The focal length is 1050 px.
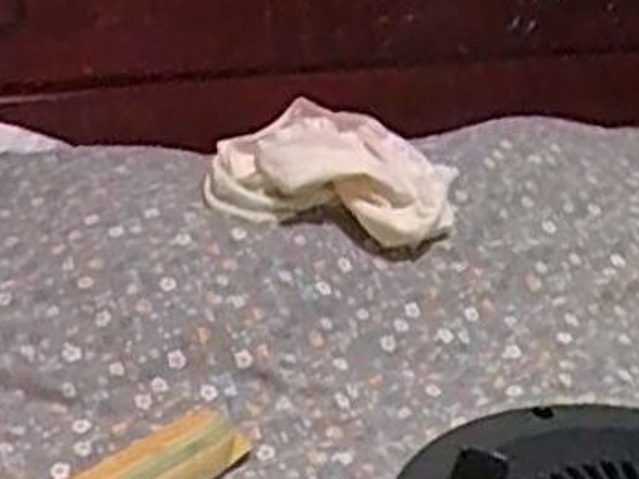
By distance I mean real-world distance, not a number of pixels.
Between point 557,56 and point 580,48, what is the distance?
0.048 meters

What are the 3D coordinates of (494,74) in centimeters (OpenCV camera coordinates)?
(24.6, -23.1, 145.8)

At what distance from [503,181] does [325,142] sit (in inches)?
7.49

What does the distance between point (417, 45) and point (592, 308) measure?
623mm

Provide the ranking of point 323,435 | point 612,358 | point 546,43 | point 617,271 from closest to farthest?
point 323,435, point 612,358, point 617,271, point 546,43

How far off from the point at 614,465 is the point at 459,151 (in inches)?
23.71

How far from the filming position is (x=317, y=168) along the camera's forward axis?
84.5cm

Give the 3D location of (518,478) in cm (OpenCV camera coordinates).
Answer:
(7.6, 9.1, 40.5)

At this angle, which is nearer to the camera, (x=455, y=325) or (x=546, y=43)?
(x=455, y=325)

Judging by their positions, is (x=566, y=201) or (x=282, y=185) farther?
(x=566, y=201)

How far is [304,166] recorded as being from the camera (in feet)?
2.771

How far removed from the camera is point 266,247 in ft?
2.743

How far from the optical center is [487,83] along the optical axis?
1.465m

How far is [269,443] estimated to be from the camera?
687 mm

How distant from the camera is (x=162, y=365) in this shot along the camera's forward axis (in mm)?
746

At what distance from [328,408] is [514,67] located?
86.3cm

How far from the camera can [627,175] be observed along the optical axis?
1.005 m

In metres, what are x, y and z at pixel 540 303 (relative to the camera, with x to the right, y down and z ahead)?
(0.177, 0.051, 0.841)

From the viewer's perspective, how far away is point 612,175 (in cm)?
99.5

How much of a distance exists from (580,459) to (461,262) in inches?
17.82

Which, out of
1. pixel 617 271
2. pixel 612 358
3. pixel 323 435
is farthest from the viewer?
pixel 617 271

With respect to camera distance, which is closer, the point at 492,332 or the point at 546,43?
the point at 492,332

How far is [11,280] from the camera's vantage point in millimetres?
829
